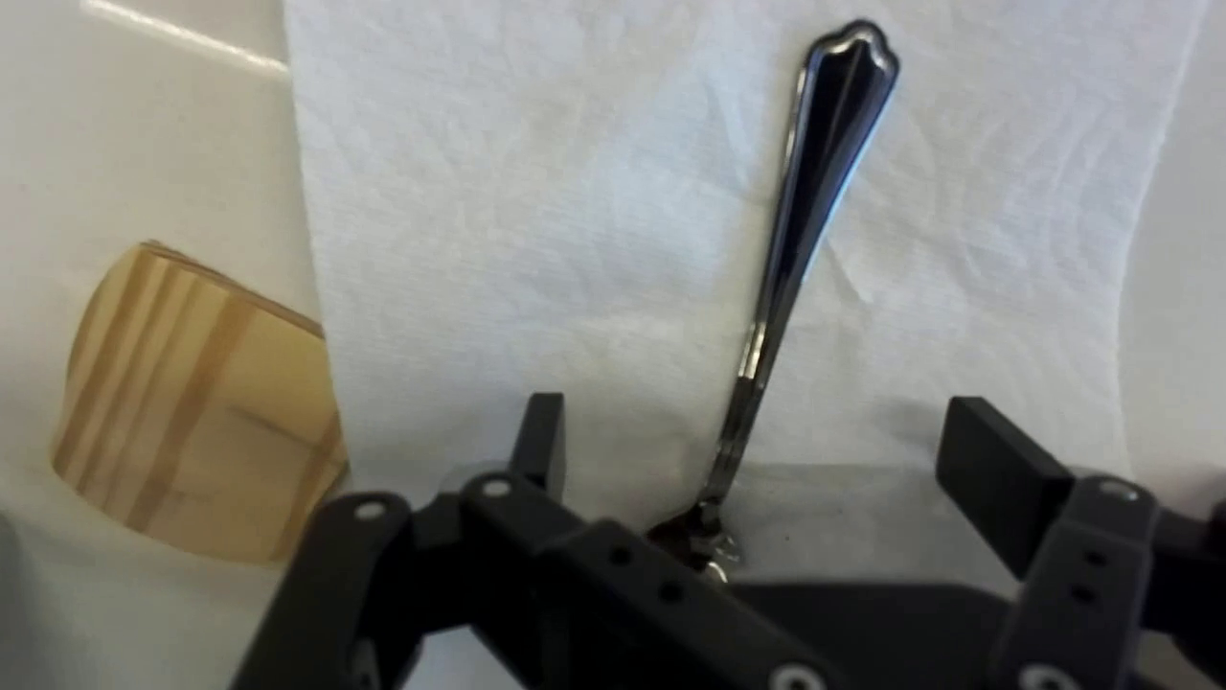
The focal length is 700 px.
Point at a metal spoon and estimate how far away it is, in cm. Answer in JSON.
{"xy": [849, 73], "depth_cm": 14.3}
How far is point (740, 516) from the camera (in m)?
0.179
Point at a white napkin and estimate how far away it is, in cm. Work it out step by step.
Pixel: (542, 137)
Edges: (316, 262), (1123, 262)
Span in pixels = 1123 − 316 = 807 px
Actual span ≈ 18.1 cm
Depth = focal length × actual span / span in pixels = 700 × 18.1 / 807 = 15.7 cm
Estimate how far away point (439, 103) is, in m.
0.148
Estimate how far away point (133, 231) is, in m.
0.157
